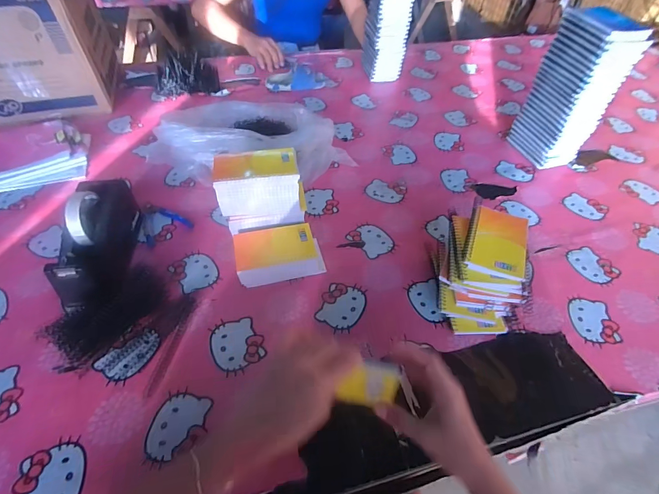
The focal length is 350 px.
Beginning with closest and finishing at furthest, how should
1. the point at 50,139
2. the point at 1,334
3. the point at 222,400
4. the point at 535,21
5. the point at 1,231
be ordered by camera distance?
the point at 222,400 < the point at 1,334 < the point at 1,231 < the point at 50,139 < the point at 535,21

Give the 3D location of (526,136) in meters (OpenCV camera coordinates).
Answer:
(0.476, -0.266, 0.853)

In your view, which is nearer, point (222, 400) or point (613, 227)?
point (222, 400)

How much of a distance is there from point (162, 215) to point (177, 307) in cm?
22.3

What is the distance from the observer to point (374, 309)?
22.61 inches

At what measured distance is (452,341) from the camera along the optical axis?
21.27 inches

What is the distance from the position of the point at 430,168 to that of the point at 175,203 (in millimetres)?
566

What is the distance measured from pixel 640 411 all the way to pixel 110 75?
2150 mm

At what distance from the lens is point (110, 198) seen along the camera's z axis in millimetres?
583

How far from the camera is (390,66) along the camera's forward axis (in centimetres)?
107.3

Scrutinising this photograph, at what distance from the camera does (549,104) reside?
30.67 inches

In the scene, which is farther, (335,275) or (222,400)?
(335,275)

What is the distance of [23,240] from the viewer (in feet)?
2.113

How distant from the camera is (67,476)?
0.413 metres

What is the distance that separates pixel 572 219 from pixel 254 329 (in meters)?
0.676

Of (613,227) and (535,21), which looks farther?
(535,21)

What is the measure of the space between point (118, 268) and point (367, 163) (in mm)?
549

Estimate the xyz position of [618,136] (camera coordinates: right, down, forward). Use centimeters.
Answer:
(78.0, -29.7, 95.2)

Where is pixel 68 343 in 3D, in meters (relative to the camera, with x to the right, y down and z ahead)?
(-0.364, 0.135, 0.492)

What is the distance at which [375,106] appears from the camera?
1.007 metres

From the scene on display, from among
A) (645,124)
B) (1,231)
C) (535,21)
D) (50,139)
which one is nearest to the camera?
(1,231)

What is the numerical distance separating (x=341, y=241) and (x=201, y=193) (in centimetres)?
31.6

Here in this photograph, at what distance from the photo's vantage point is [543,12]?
81.08 inches
